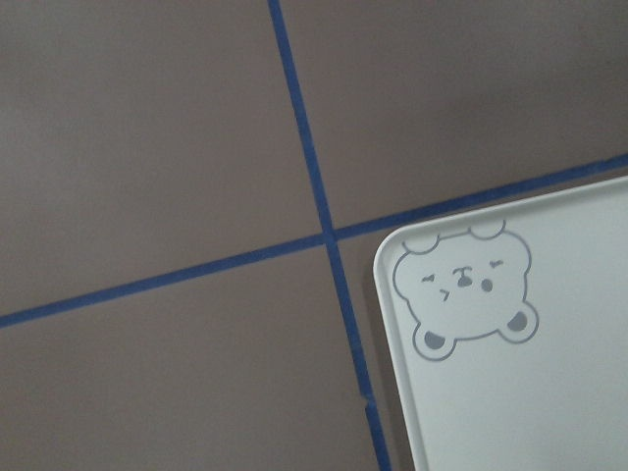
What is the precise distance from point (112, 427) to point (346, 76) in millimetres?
360

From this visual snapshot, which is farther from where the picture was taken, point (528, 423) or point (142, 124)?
point (142, 124)

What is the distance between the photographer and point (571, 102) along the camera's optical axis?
0.379 metres

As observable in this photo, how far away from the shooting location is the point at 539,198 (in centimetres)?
36.2

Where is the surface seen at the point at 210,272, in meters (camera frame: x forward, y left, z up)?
(0.389, 0.089, -0.029)

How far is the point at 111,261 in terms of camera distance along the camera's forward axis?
1.295 ft

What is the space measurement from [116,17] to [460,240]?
14.17 inches

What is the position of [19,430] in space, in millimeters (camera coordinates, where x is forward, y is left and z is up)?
(391, 255, -166)

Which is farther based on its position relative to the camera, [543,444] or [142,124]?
[142,124]

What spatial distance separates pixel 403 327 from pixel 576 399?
0.483 feet

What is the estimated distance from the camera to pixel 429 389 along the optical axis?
37.0 cm

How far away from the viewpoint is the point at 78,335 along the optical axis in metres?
0.393

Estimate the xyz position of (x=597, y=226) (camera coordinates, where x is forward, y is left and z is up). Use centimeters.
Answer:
(37.0, -22.9, 1.0)

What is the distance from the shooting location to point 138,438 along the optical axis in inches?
15.12

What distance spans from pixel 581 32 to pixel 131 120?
39.1 cm

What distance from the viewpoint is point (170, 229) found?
0.393 m

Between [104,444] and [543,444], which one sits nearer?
[543,444]

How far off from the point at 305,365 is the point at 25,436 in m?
0.250

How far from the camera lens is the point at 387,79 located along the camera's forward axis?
0.390 m

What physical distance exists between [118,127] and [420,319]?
0.308 metres

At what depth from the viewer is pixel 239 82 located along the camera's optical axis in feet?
1.302
